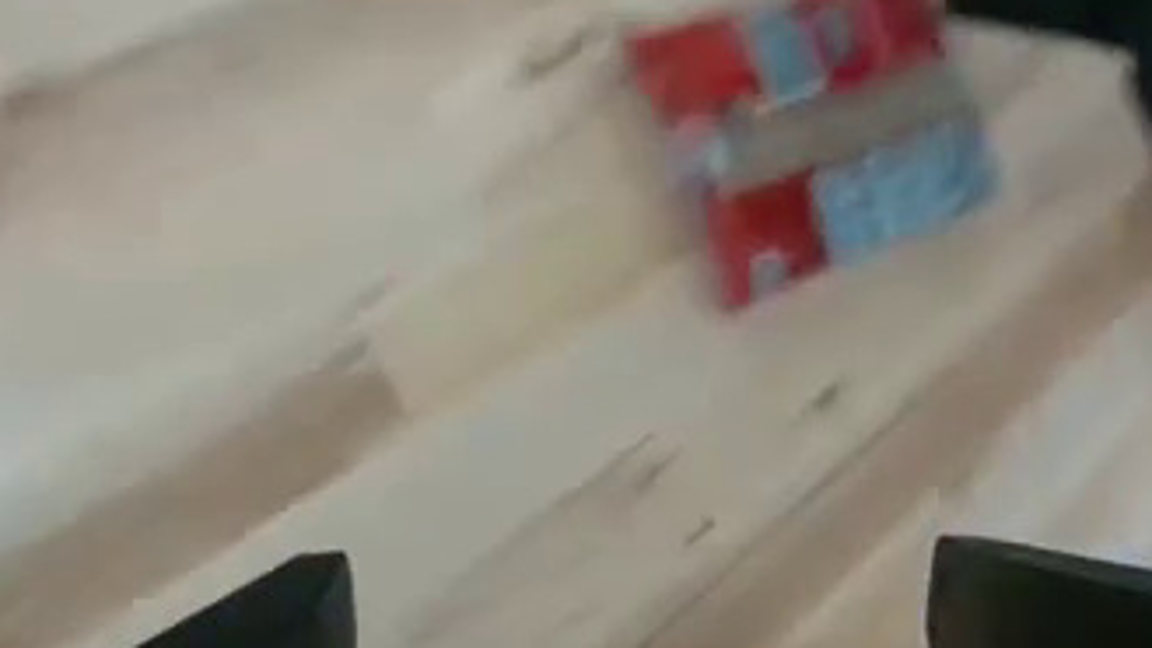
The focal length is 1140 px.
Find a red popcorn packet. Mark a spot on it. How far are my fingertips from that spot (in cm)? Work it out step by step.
Where the fingertips would meet: at (640, 598), depth ≈ 11.0 cm
Red popcorn packet: at (810, 96), depth ≈ 46.3 cm
Forward = object depth - fingertip depth = 46.3 - 11.0 = 35.3 cm
Right of the fingertips ≈ 10.2 cm
Down from the fingertips ≈ -14.3 cm
Straight-line distance = sqrt(forward^2 + right^2 + down^2) = sqrt(35.3^2 + 10.2^2 + (-14.3)^2) = 39.4 cm
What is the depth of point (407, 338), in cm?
35.3
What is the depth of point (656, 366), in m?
0.400
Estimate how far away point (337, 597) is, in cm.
10.4
